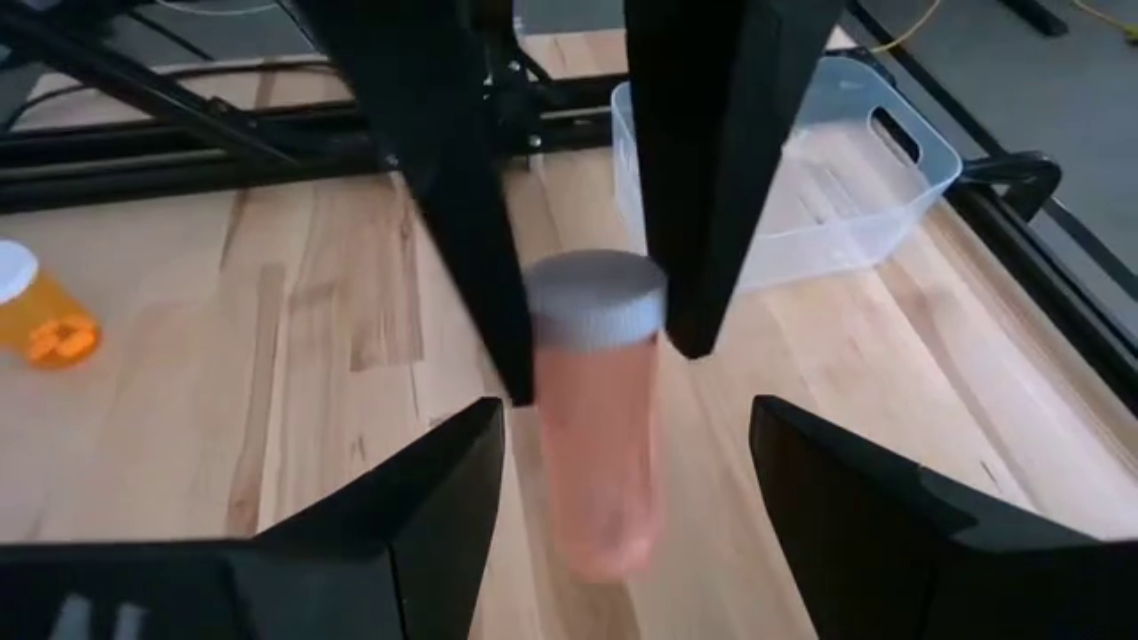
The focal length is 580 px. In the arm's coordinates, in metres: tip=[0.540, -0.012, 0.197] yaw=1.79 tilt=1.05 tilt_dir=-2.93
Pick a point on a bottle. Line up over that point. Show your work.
Bottle: pixel (598, 292)
Where the gripper would land: (635, 416)
Offset right in the image ≈ -0.008 m
Offset up in the image ≈ 0.012 m
Image right, in the arm's axes = (cos(yaw), sin(yaw)) = (cos(1.79), sin(1.79)) = (-0.217, 0.976)
Image up, in the arm's axes = (-sin(yaw), cos(yaw)) = (-0.976, -0.217)
Move = offset right * image right + offset up * image up = -0.008 * (-0.217, 0.976) + 0.012 * (-0.976, -0.217) = (-0.010, -0.010) m
New position = tip + move = (0.540, -0.012) + (-0.010, -0.010) = (0.530, -0.022) m
Distance to move = sqrt((-0.010)^2 + (-0.010)^2) = 0.014 m
Lined up to begin with (within 0.02 m)? 0.014 < 0.02, so yes
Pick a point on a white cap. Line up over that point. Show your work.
White cap: pixel (18, 258)
Where the gripper would land: (635, 416)
Offset right in the image ≈ -0.299 m
Offset up in the image ≈ 0.155 m
Image right, in the arm's axes = (cos(yaw), sin(yaw)) = (cos(1.79), sin(1.79)) = (-0.217, 0.976)
Image up, in the arm's axes = (-sin(yaw), cos(yaw)) = (-0.976, -0.217)
Move = offset right * image right + offset up * image up = -0.299 * (-0.217, 0.976) + 0.155 * (-0.976, -0.217) = (-0.086, -0.325) m
New position = tip + move = (0.540, -0.012) + (-0.086, -0.325) = (0.454, -0.337) m
Distance to move = sqrt((-0.086)^2 + (-0.325)^2) = 0.336 m
Lined up to begin with (within 0.02 m)? 0.336 >= 0.02, so no
